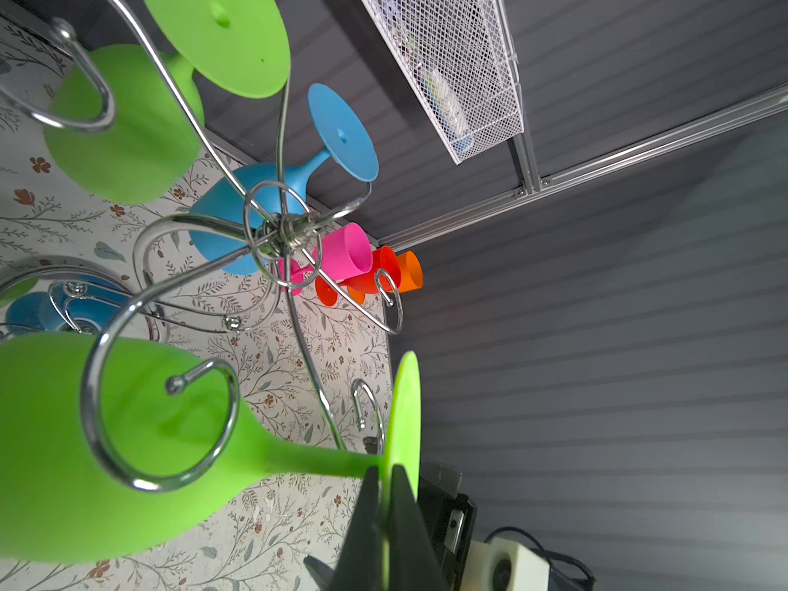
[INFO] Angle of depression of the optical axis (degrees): 26
